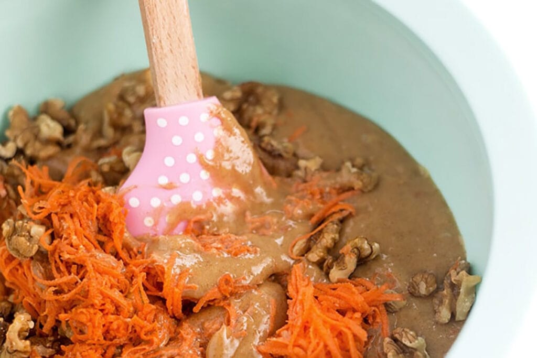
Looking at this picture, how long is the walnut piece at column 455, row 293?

Approximately 25 mm.

